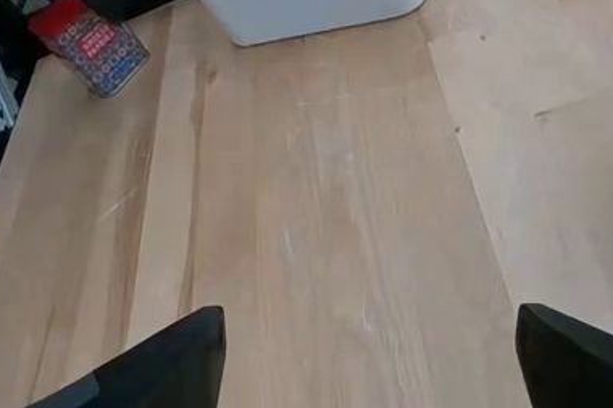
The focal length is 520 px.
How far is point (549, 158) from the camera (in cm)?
29.9
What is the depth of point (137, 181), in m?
0.421
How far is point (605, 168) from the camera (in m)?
0.283
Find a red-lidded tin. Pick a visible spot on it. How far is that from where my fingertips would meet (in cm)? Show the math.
Where the fingertips would meet: at (371, 325), depth ≈ 10.9 cm
Red-lidded tin: at (95, 42), depth ≈ 47.3 cm
Forward = object depth − fingertip depth = 47.3 − 10.9 = 36.4 cm
Right of the fingertips ≈ -21.6 cm
Down from the fingertips ≈ -19.5 cm
Straight-line distance = √(forward² + right² + down²) = √(36.4² + (-21.6)² + (-19.5)²) = 46.6 cm
